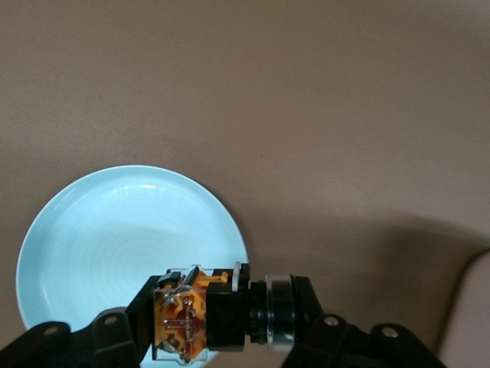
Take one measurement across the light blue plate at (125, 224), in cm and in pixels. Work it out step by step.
Actual size ≈ 17.0 cm
Edge pixels: (17, 278), (216, 199)
Apparent size = √((216 − 17)² + (278 − 199)²) = 214 px
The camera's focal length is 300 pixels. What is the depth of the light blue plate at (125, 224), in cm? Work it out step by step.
Distance from the camera = focal length × actual size / apparent size = 300 × 17.0 / 214 = 23.8 cm
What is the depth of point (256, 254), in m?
0.275
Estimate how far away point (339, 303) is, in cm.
28.4
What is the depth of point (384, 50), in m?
0.288
